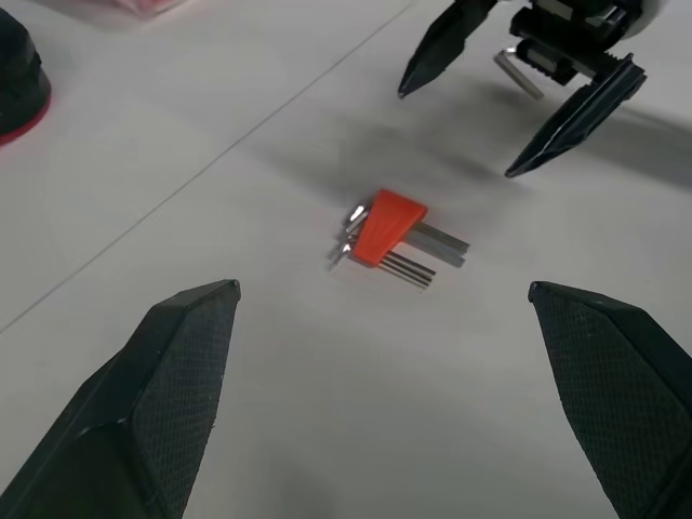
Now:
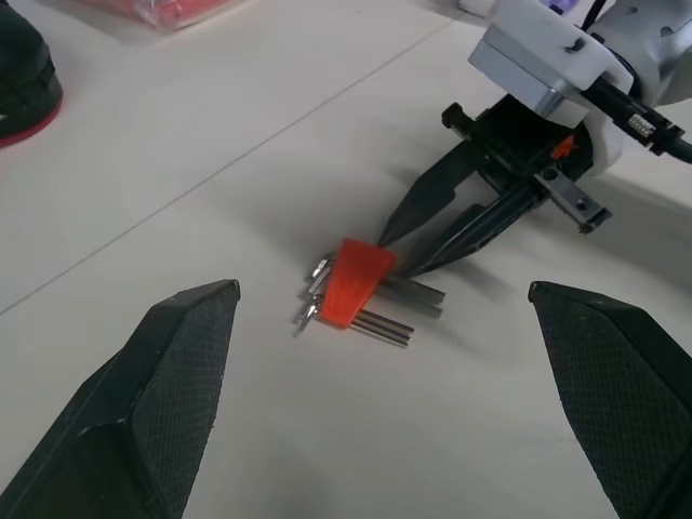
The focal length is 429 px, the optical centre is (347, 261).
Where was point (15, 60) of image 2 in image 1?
[2, 55]
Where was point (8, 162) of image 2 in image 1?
[6, 160]
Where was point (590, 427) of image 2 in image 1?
on the gripper
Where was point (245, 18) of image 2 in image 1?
out of view
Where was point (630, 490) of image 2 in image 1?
on the gripper
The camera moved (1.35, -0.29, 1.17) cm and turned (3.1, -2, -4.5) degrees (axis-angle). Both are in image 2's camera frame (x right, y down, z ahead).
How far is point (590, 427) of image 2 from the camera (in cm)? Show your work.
In image 1: it moves with the camera, so can't triangulate
Depth ≈ 7.9 cm
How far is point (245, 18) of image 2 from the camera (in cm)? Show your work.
In image 1: out of view, so can't triangulate
Depth ≈ 41.1 cm
